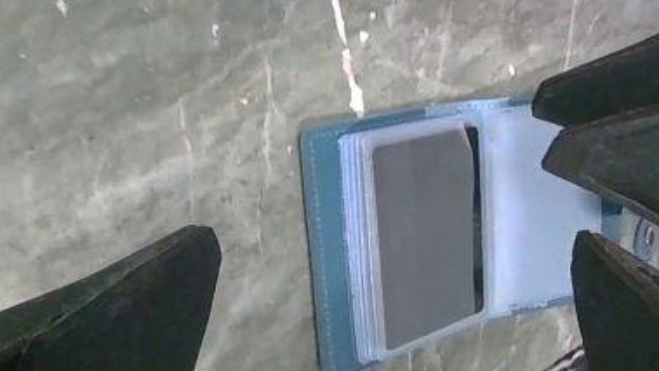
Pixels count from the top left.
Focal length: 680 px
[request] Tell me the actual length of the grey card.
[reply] I'd guess 84 millimetres.
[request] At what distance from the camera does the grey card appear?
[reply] Somewhere near 279 millimetres.
